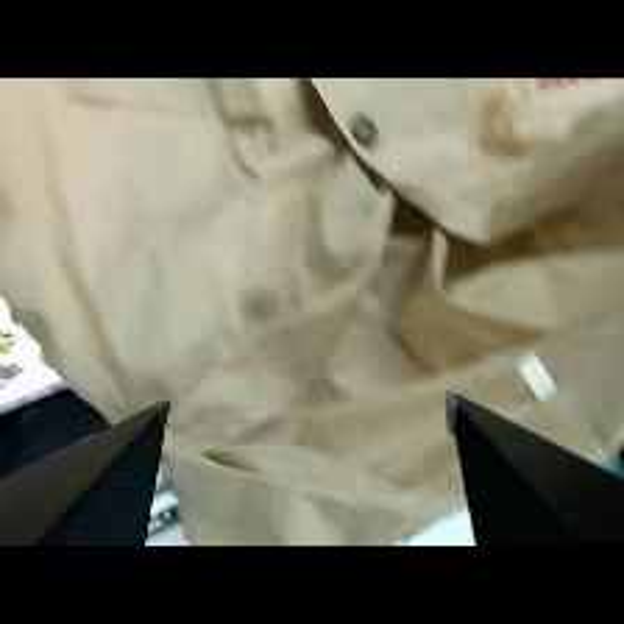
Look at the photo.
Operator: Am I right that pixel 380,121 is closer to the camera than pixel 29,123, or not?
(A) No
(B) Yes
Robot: A
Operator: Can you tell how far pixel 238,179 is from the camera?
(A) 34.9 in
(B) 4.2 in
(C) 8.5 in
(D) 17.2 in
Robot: D
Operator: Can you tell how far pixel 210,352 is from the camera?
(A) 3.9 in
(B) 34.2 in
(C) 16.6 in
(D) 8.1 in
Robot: C
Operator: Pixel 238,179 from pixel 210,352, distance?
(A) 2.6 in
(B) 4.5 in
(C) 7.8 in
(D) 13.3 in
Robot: B
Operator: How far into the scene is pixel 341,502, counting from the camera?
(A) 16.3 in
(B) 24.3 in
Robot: A
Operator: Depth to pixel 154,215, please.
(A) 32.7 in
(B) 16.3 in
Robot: B
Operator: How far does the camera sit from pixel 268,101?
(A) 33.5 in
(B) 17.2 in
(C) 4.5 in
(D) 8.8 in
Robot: B
